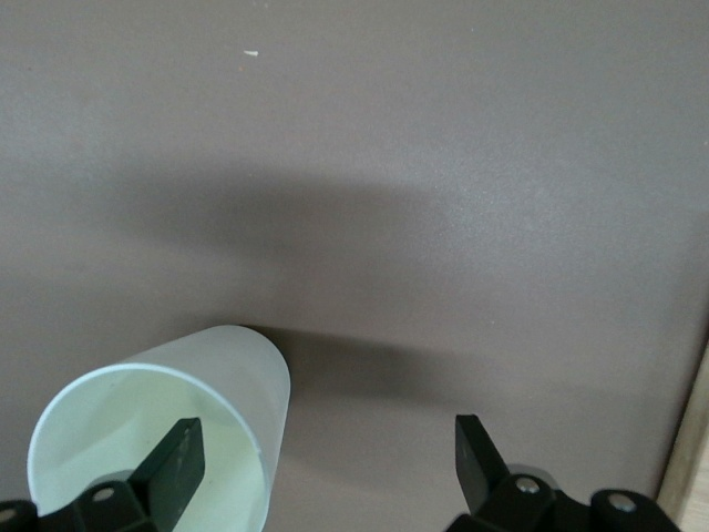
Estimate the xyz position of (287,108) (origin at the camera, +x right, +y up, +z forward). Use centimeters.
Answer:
(-3.1, 7.2, 19.2)

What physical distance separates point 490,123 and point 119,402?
194mm

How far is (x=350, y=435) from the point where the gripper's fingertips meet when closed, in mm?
52

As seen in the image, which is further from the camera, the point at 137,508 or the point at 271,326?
the point at 271,326

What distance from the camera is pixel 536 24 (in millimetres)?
181

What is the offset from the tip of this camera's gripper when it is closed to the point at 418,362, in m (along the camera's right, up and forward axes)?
(0.040, 0.015, 0.040)

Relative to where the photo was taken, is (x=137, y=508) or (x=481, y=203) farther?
(x=481, y=203)

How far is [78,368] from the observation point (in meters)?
0.214

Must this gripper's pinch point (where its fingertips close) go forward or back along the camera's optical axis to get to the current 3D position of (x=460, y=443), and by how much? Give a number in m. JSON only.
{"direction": "back", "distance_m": 0.024}

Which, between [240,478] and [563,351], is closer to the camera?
[240,478]

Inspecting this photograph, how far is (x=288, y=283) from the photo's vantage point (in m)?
0.202

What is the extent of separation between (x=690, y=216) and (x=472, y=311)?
104mm

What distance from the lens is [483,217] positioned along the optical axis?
0.193 metres

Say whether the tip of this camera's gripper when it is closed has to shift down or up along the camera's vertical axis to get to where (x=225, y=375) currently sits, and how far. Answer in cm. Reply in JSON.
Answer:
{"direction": "up", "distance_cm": 2.4}

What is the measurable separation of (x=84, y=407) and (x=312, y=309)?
0.318 ft

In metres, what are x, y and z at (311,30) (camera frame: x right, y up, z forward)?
(-0.020, 0.104, 0.187)

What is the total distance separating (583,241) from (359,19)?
13.9cm

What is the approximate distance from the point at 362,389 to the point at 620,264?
0.132 m

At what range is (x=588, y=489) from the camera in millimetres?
206

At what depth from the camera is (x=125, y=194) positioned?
201mm

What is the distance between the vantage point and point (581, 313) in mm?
196

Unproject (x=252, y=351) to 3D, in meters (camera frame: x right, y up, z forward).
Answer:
(-0.044, -0.035, 0.179)

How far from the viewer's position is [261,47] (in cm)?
18.9

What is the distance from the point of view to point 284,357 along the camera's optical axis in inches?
8.15

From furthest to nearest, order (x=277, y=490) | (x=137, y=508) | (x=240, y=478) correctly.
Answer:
(x=277, y=490) > (x=240, y=478) > (x=137, y=508)

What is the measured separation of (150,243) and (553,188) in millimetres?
188

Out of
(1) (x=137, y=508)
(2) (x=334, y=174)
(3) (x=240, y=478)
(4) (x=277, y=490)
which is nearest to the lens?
(1) (x=137, y=508)
